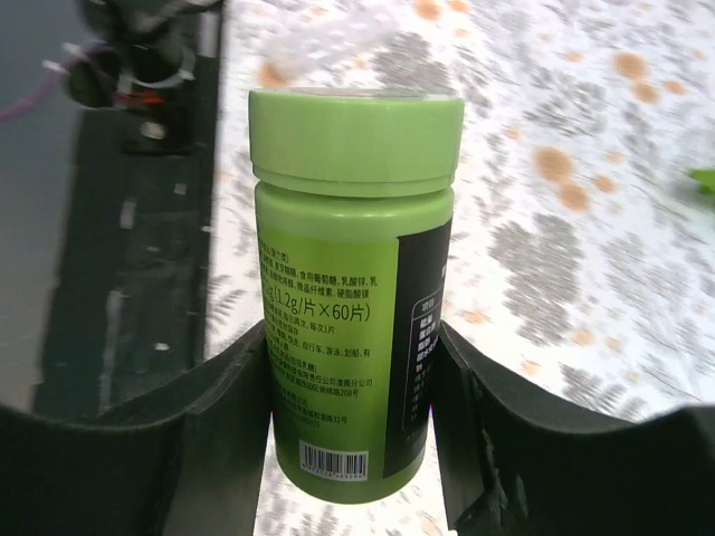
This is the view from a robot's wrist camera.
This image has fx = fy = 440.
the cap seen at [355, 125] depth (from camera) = 8.2 centimetres
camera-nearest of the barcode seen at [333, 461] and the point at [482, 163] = The barcode seen at [333, 461]
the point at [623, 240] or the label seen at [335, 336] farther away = The point at [623, 240]
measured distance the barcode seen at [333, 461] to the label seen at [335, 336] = 3.9 centimetres
